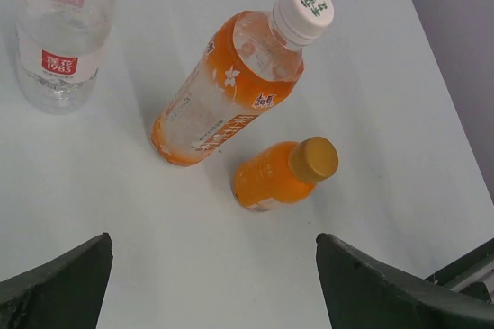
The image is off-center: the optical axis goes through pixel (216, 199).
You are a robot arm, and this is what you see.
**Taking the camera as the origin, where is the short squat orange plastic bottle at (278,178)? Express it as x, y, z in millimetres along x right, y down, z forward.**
[59, -20, 334]

